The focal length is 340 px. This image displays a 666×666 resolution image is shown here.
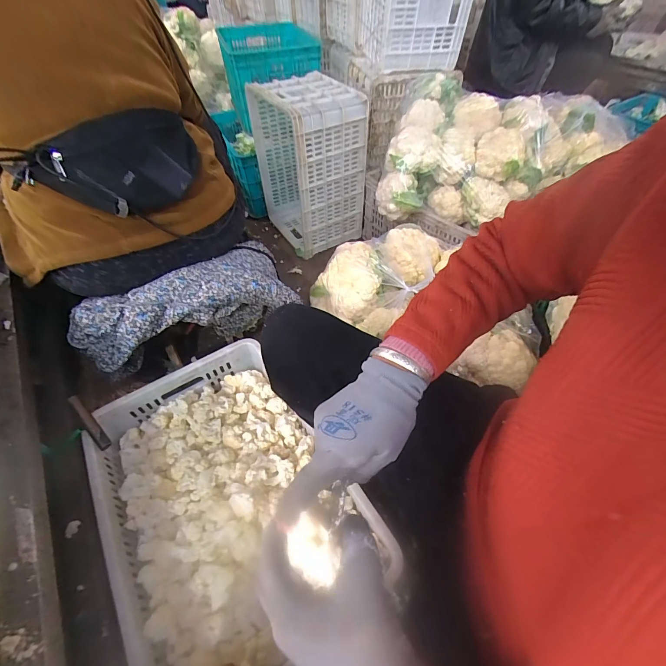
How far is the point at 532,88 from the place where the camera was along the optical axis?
1549mm

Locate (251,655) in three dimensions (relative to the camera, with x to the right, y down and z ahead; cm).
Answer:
(-10.5, 41.4, 43.3)

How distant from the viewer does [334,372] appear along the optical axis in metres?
0.468

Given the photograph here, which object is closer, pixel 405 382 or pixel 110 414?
pixel 405 382

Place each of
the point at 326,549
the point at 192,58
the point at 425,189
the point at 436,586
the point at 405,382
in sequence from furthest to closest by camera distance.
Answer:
the point at 192,58
the point at 425,189
the point at 436,586
the point at 405,382
the point at 326,549

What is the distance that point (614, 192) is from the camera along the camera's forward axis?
0.218 meters

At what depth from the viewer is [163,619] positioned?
47.1 cm

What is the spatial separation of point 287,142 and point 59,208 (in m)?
0.996

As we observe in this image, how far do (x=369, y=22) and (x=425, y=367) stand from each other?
1.262 meters

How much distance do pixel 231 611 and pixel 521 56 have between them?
2.071 m

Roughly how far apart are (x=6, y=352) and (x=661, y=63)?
102.46 inches

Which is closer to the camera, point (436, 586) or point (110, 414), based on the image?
point (436, 586)

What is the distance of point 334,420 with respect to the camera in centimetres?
29.0

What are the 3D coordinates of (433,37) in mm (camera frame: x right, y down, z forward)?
(305, -893, 1021)

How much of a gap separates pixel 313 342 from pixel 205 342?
0.714 metres

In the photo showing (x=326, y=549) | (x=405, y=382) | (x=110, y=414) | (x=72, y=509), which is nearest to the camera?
(x=326, y=549)

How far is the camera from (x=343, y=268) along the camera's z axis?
2.331 feet

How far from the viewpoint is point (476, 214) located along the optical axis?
0.971m

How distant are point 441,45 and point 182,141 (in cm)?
90.8

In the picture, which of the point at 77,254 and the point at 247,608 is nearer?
the point at 247,608

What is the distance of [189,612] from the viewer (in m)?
0.472

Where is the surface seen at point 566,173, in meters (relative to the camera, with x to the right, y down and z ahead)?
(0.741, -0.508, 1.073)

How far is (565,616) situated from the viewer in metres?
0.140
